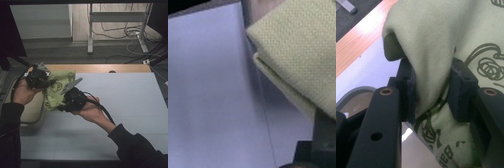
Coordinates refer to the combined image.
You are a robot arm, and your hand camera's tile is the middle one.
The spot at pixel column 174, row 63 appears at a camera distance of 35.8 cm.
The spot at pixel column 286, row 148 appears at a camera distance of 26.2 cm.
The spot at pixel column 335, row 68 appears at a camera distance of 8.4 cm.
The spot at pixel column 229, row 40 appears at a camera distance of 35.5 cm.
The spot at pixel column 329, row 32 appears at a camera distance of 8.3 cm.
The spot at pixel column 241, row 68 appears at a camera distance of 32.8 cm.
